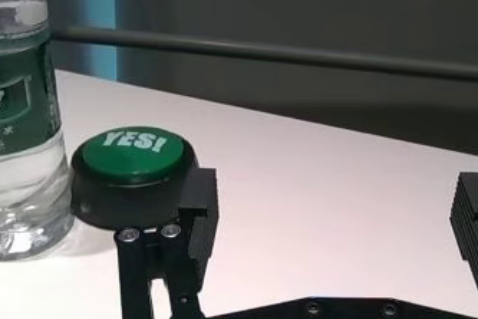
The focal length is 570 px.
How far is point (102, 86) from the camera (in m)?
0.498
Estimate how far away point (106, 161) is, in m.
0.333
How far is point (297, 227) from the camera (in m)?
0.346
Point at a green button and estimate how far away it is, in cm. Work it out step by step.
Pixel: (128, 154)
Endpoints: (82, 154), (183, 154)
Size in pixels = 183 - 82 = 101 px
Physical size ≈ 5.9 cm
Depth = focal length × physical size / size in pixels = 570 × 5.9 / 101 = 33.3 cm
